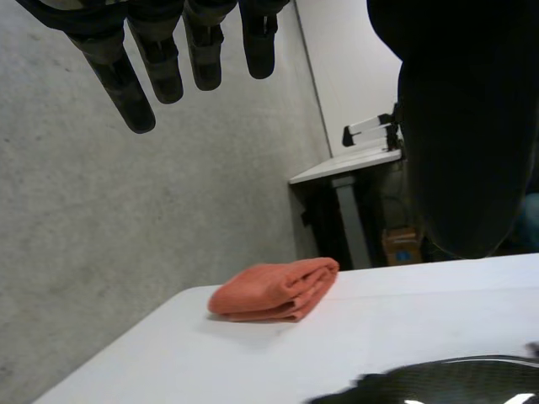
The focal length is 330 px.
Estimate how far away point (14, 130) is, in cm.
60.5
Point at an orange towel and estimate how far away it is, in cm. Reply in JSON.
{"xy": [274, 290], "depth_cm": 57.2}
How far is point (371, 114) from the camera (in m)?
2.460
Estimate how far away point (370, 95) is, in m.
2.436
